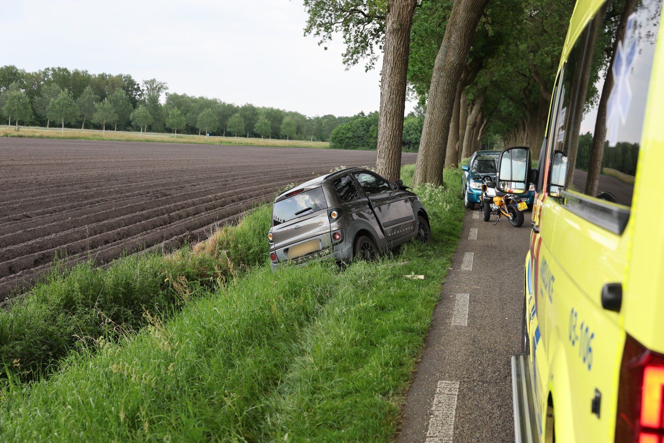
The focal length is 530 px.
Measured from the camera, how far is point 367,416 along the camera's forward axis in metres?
3.82

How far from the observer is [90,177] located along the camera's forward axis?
24547 millimetres

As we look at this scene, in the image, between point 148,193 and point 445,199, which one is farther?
point 148,193

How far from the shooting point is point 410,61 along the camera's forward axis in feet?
82.7

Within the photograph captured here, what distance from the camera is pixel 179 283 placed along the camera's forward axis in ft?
29.8

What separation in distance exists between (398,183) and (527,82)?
33128mm

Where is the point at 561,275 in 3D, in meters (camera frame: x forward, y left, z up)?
(2.03, -0.89, -0.21)

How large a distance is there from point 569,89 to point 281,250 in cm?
614

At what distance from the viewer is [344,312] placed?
5.85 m

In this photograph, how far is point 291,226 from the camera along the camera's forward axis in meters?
8.39

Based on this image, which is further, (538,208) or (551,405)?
(538,208)

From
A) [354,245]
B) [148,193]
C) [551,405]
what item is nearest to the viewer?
[551,405]

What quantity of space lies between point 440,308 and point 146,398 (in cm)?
376

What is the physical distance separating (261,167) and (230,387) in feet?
110

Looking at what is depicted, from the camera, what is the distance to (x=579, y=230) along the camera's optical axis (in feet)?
5.74

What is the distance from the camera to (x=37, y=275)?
951cm

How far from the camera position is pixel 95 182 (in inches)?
893

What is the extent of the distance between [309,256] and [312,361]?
3.63 m

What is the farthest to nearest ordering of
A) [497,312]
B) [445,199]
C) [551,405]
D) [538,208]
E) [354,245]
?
1. [445,199]
2. [354,245]
3. [497,312]
4. [538,208]
5. [551,405]

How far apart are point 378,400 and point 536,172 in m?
2.14

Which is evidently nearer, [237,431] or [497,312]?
[237,431]

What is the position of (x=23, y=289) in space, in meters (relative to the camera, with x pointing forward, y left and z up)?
(8.89, 5.20, -1.15)

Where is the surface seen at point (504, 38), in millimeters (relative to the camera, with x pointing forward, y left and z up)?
(22922, -7526, 7955)
